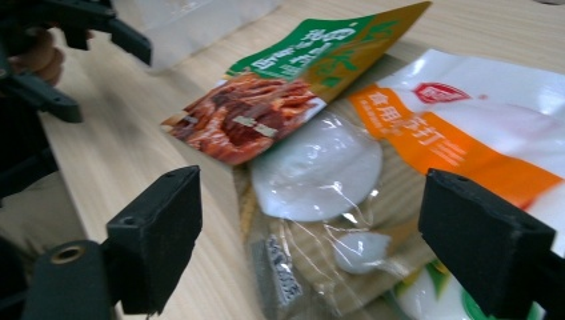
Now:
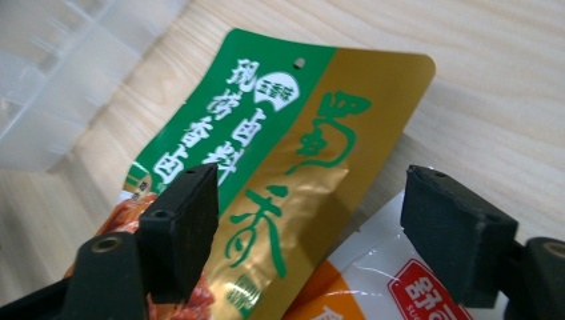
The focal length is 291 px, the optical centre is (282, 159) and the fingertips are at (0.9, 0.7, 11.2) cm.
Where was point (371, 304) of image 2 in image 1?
[402, 95]
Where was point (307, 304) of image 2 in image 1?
[367, 90]
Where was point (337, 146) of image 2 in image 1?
[381, 37]
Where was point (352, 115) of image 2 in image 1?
[389, 26]
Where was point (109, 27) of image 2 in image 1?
out of view
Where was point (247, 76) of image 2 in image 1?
[316, 35]
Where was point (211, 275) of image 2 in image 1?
[307, 79]
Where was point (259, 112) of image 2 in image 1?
[327, 43]
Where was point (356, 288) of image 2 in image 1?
[393, 89]
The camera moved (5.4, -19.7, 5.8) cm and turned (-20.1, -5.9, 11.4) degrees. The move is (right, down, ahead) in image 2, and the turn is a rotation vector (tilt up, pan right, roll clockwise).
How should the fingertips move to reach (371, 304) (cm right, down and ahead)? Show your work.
In image 1: (402, 95)
Lens distortion: small
Without the rotation = (402, 95) rotated by (20.1, 5.9, -11.4) degrees = (434, -67)
Shift in y = -67 - 304 = -371 px
Pixels from centre = -67 - 159 = -226 px
Depth = (focal length * move down - pixels from centre * move ahead) / shift = (291 * (-19.7) - (-226) * 5.8) / (-371) = (-5732.7 - (-1310.8)) / (-371) = -4421.9 / (-371) = 11.9 cm
Right of the camera = (x - centre x) * depth / focal length = (371 - 282) * 11.9 / 291 = 3.6 cm
Down from the camera = (y - centre y) * depth / focal length = (304 - 159) * 11.9 / 291 = 5.9 cm
Offset = (right, down, depth) - fingertips = (3.6, 5.9, 11.9) - (0.9, 0.7, 11.2) = (2.7, 5.2, 0.7) cm
Between the fingers? no
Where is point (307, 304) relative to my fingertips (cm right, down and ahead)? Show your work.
In image 1: (367, 90)
Lens distortion: small
Without the rotation = (367, 90) rotated by (20.1, 5.9, -11.4) degrees = (389, -62)
Shift in y = -62 - 304 = -366 px
Pixels from centre = -62 - 159 = -221 px
Depth = (focal length * move down - pixels from centre * move ahead) / shift = (291 * (-19.7) - (-221) * 5.8) / (-366) = (-5732.7 - (-1281.8)) / (-366) = -4450.9 / (-366) = 12.2 cm
Right of the camera = (x - centre x) * depth / focal length = (307 - 282) * 12.2 / 291 = 1.0 cm
Down from the camera = (y - centre y) * depth / focal length = (304 - 159) * 12.2 / 291 = 6.1 cm
Offset = (right, down, depth) - fingertips = (1.0, 6.1, 12.2) - (0.9, 0.7, 11.2) = (0.1, 5.4, 1.0) cm
Between the fingers? no
